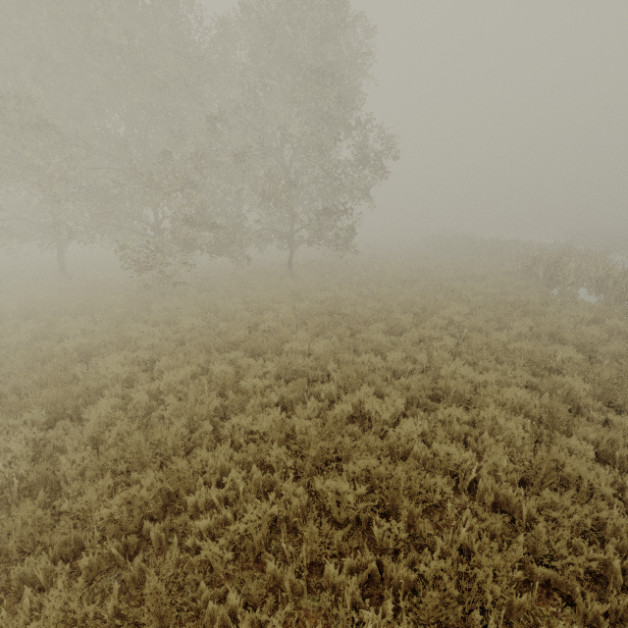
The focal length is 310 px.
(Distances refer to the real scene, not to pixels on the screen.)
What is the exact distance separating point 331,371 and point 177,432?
3708 mm

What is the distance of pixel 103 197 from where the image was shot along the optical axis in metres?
16.3

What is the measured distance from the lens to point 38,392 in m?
6.23

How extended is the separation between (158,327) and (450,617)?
9.74 m

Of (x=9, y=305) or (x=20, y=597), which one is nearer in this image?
(x=20, y=597)

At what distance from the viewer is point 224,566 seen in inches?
135

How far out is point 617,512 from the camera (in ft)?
12.5

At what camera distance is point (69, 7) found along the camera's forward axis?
448 inches

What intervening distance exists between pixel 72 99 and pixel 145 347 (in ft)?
49.1

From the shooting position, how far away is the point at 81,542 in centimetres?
384

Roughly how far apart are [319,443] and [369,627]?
7.39 ft

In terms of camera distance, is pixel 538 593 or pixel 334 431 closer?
pixel 538 593

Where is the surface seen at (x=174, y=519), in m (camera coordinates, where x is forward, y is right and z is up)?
(4.18, -1.86, -2.74)

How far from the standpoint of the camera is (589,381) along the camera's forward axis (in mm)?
6754

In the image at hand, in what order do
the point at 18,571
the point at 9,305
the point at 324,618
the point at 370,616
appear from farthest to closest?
the point at 9,305 > the point at 18,571 > the point at 324,618 > the point at 370,616

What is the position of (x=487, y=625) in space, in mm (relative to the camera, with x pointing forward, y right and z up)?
(3076, 1697, -3052)

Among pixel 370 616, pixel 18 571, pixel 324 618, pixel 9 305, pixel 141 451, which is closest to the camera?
pixel 370 616

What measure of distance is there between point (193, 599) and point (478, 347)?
26.1ft

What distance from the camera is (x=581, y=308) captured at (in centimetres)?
1177

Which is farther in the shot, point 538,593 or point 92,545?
point 92,545

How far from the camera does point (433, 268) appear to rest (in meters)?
20.7

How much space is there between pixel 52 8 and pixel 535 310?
19780 mm

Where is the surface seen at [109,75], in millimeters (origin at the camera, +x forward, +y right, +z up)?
(12555, -8180, 9553)
